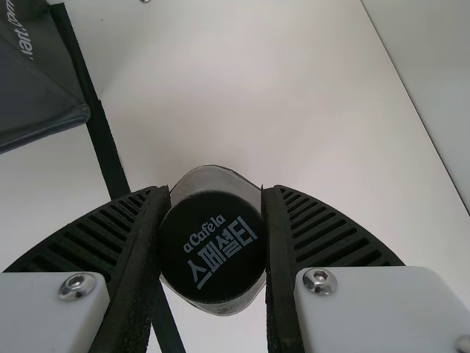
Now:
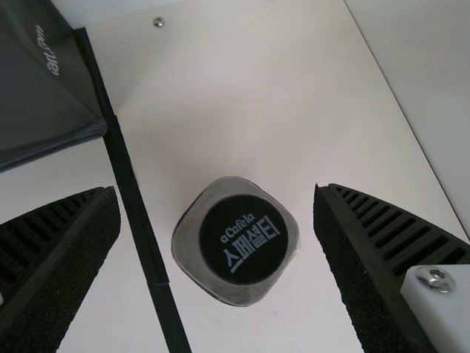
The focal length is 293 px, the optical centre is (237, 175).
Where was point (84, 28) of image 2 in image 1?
[62, 4]
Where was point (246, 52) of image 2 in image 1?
[240, 32]
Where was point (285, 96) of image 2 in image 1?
[281, 80]
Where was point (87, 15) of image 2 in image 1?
out of view
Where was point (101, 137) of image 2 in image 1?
[84, 124]
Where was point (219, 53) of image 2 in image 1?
[210, 32]
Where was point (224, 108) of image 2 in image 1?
[216, 92]
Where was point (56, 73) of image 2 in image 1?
[30, 52]
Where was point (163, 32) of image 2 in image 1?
[150, 9]
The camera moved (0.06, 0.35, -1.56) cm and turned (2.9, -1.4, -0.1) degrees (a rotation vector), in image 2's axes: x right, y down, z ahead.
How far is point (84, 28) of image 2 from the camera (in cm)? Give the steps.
Match in image 1: (62, 4)
Lens distortion: small
Corrected for the turn = (62, 4) rotated by (-2.9, 1.4, 0.1) degrees = (76, 25)
Shift in x = 76 - 84 = -8 px, too small to triangulate
Estimated depth ≈ 32.1 cm
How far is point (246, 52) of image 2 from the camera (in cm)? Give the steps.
Match in image 1: (240, 32)
Lens distortion: small
Corrected for the turn = (240, 32) rotated by (-2.9, 1.4, 0.1) degrees = (247, 50)
Shift in y = 50 - 52 = -2 px, too small to triangulate
Estimated depth ≈ 33.1 cm
